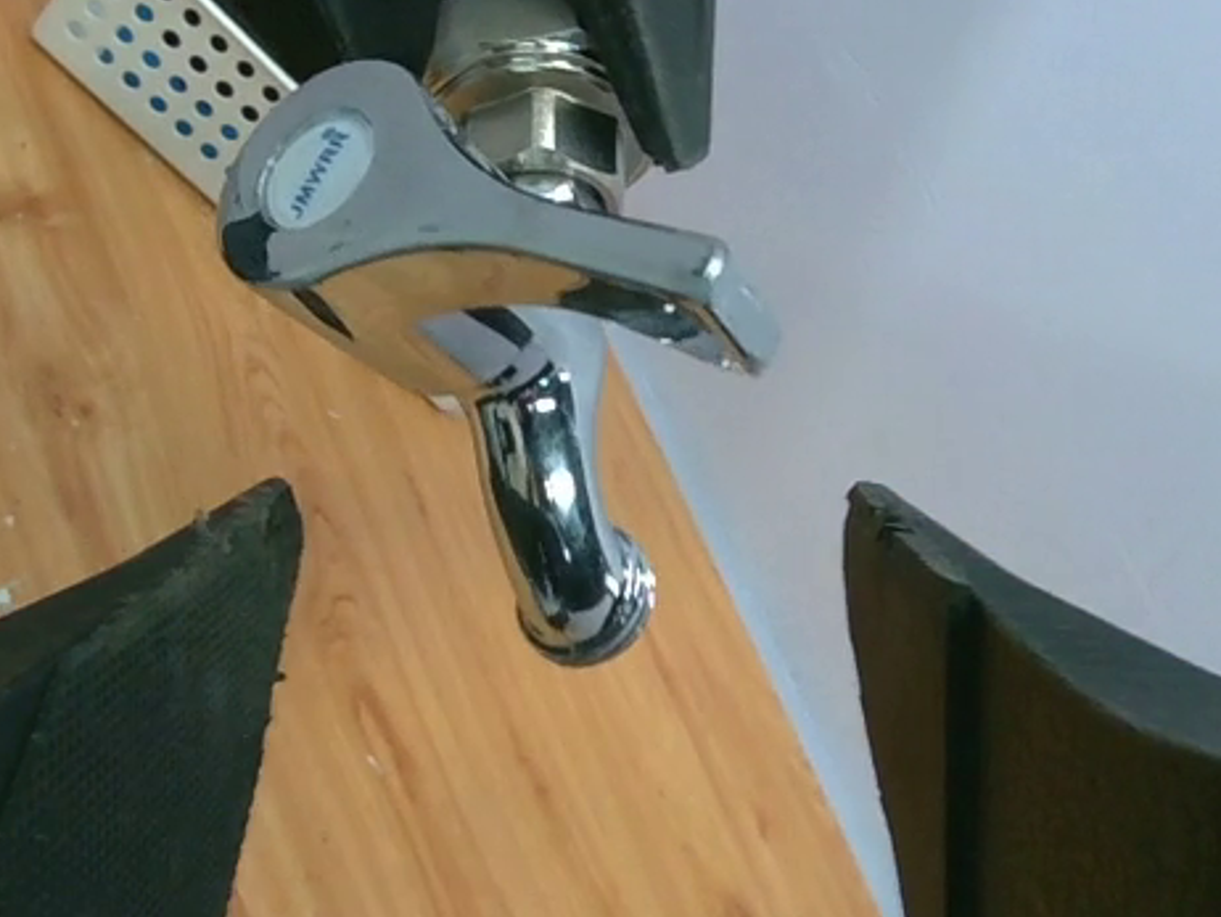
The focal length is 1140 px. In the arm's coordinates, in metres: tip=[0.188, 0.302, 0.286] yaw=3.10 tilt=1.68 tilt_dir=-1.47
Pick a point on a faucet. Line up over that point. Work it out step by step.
Faucet: at (487, 255)
Spot straight below the gripper: (573, 515)
Offset right in the picture: about -0.040 m
Offset up in the picture: about -0.009 m (measured in the arm's xy plane; from this camera angle, the point appears above the landing spot)
Picture right, in the arm's axes = (cos(yaw), sin(yaw)) = (cos(3.10), sin(3.10)) = (-0.999, 0.042)
Picture up, in the arm's axes = (-sin(yaw), cos(yaw)) = (-0.042, -0.999)
Move = offset right * picture right + offset up * picture up = -0.040 * (-0.999, 0.042) + (-0.009) * (-0.042, -0.999) = (0.040, 0.007) m
New position = tip + move = (0.188, 0.302) + (0.040, 0.007) = (0.228, 0.309) m
Distance to move = sqrt(0.040^2 + 0.007^2) = 0.041 m
Lined up before the move (within 0.02 m)? 0.041 >= 0.02, so no
